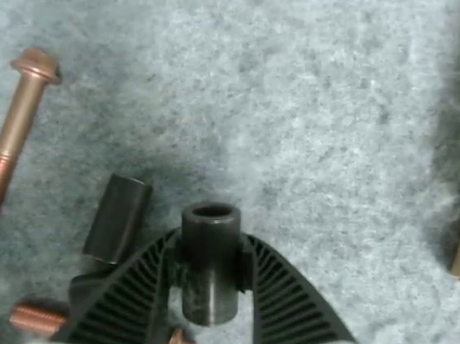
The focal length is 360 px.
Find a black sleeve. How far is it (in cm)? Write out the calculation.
Pixel: (211, 257)
Edge pixels: (212, 202), (212, 325)
Size in the image = 325 − 202 = 123 px
Real size ≈ 3.9 cm
Depth = focal length × real size ÷ size in the image = 360 × 3.9 ÷ 123 = 11.4 cm
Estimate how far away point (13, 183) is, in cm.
15.5
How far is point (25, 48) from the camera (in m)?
0.168
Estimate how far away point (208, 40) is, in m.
0.168
